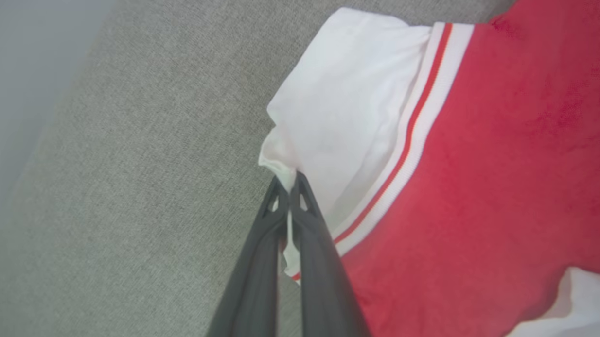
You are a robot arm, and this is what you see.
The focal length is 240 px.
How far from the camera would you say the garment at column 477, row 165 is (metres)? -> 0.131 m
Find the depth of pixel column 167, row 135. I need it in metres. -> 0.151 m
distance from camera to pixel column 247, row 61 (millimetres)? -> 142 mm
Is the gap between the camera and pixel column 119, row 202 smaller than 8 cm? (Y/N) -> N
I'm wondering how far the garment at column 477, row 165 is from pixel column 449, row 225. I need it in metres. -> 0.038 m
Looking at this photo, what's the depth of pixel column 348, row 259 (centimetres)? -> 13.9 cm
